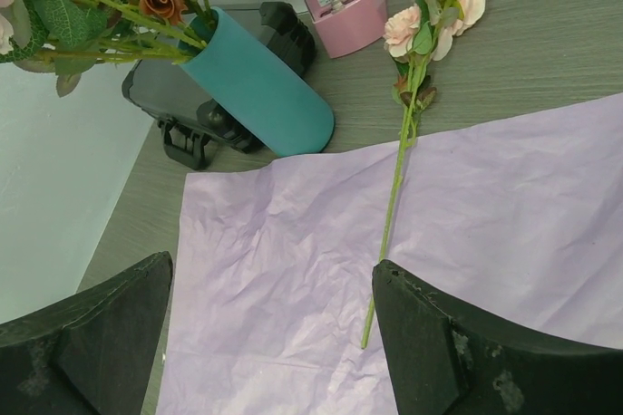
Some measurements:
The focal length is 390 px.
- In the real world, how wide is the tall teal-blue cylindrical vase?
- The tall teal-blue cylindrical vase: about 8.5 centimetres.
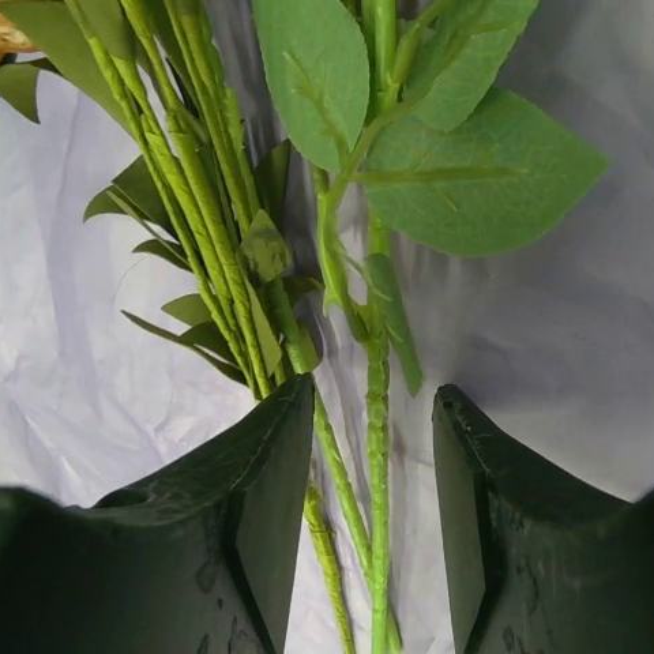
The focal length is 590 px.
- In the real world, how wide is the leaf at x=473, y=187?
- The leaf at x=473, y=187: about 3.4 centimetres.
